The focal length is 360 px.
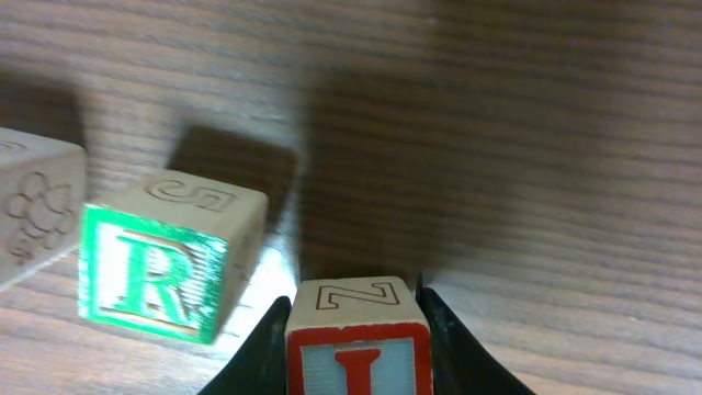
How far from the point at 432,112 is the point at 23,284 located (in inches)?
5.33

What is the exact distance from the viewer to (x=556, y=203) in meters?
0.096

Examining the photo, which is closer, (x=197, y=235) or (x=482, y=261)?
(x=197, y=235)

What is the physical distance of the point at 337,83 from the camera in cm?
9.0

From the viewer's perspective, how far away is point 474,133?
9.2cm

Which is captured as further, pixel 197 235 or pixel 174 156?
pixel 174 156

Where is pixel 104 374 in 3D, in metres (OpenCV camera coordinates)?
(-0.084, 0.061, 0.121)

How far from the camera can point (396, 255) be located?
10.3 centimetres

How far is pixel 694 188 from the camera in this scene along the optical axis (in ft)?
0.307

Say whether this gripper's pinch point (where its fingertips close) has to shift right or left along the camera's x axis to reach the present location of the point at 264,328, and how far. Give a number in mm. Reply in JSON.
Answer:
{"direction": "left", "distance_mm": 18}

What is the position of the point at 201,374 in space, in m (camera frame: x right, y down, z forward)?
(-0.049, 0.060, 0.119)

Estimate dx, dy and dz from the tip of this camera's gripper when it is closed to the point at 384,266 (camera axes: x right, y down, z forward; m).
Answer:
(0.011, -0.014, 0.009)

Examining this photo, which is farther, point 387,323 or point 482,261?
point 482,261

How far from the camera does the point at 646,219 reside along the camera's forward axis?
97 millimetres

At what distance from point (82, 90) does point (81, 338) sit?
0.266 ft

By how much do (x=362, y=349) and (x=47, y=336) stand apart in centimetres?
11.4

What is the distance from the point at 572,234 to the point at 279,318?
82mm

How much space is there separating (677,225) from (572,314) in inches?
1.46

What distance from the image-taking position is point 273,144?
3.74 inches

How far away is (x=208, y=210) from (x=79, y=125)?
4.9 centimetres

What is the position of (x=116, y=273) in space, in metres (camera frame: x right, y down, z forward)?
(-0.049, 0.016, 0.074)

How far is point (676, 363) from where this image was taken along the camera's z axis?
0.360 feet

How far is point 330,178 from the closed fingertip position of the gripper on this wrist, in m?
0.040

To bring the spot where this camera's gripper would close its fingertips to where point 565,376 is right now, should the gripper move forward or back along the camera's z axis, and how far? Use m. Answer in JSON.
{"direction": "forward", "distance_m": 0.018}

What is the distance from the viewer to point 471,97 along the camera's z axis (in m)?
0.089
